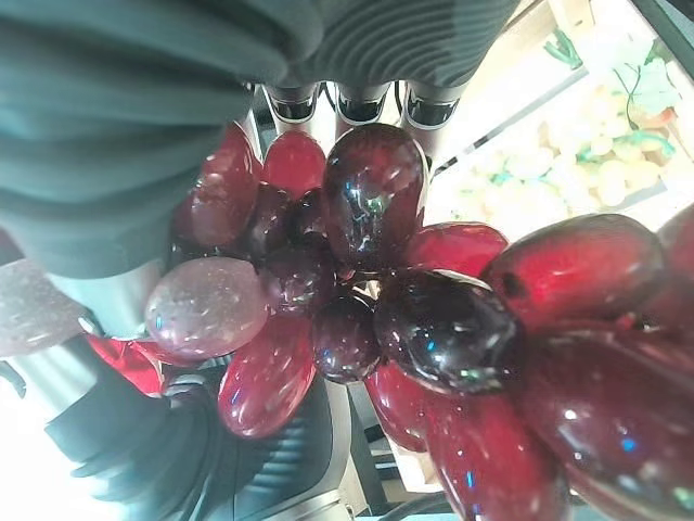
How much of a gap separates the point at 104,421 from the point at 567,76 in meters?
0.53

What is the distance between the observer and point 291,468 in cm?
11.8

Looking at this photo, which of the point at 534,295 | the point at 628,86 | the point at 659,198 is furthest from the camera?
the point at 659,198

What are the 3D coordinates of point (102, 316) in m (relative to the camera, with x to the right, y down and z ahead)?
(-0.052, 0.007, 0.078)

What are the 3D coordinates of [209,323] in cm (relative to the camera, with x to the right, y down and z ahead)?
(-2.7, 0.9, 7.5)

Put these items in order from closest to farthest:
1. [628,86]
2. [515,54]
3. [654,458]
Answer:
[654,458], [628,86], [515,54]

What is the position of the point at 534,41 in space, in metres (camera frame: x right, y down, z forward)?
(0.237, -0.286, 0.404)

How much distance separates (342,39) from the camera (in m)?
0.06

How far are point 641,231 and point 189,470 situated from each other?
12.9 centimetres

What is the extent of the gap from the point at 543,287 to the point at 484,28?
0.178 ft

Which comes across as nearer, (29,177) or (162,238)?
(29,177)

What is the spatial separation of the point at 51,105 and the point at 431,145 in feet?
0.41

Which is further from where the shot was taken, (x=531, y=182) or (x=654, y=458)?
(x=531, y=182)

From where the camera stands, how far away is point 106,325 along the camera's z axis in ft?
0.27

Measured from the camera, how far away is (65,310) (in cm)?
9.2

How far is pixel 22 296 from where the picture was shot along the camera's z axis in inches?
3.62

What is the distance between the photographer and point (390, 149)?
73 mm

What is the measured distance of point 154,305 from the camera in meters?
0.07

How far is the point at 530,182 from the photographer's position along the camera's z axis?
43.1 cm

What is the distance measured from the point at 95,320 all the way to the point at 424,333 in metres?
0.08

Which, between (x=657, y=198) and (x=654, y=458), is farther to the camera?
(x=657, y=198)

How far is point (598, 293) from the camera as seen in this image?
0.197 feet

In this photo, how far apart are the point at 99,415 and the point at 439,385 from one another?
0.10m
